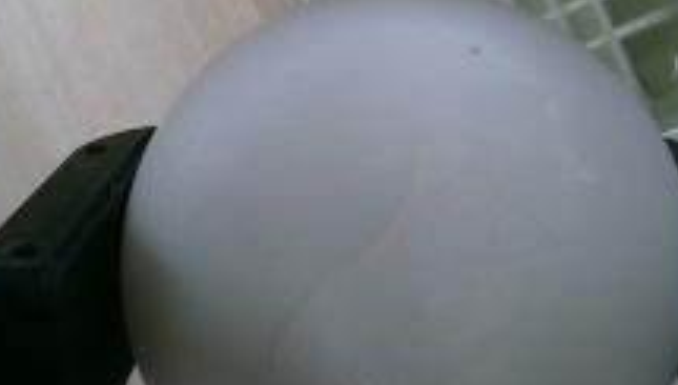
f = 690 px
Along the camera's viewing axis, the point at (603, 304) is 7.1 cm out.
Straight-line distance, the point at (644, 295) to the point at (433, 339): 2.3 cm.
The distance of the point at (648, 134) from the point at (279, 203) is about 4.0 cm.
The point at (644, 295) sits 7.3 cm from the camera.
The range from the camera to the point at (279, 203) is 7.0 cm.
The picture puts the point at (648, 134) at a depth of 7.5 cm.
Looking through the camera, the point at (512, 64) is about 6.9 cm away.
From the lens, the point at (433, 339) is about 7.0 cm away.
